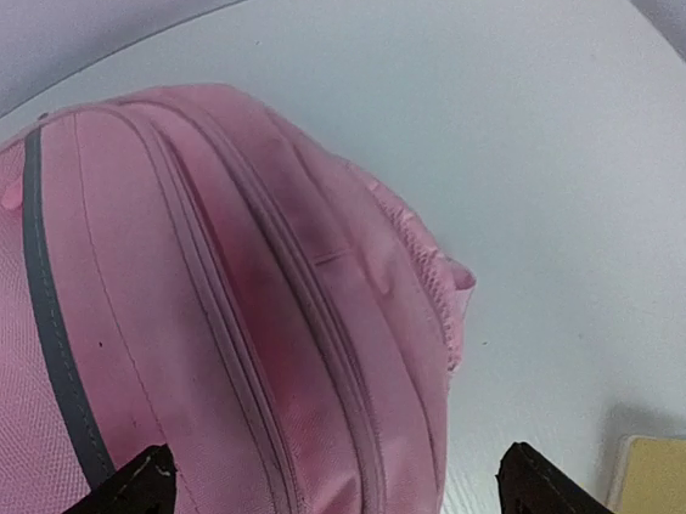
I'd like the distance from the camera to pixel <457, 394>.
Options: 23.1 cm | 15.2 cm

23.1 cm

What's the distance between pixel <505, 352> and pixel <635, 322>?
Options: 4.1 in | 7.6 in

4.1 in

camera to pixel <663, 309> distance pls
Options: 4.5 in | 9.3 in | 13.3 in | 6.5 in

9.3 in

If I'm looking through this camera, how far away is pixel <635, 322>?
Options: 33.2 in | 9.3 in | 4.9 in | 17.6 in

9.3 in

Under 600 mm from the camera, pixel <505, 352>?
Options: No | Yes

Yes

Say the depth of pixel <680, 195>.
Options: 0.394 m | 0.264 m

0.264 m

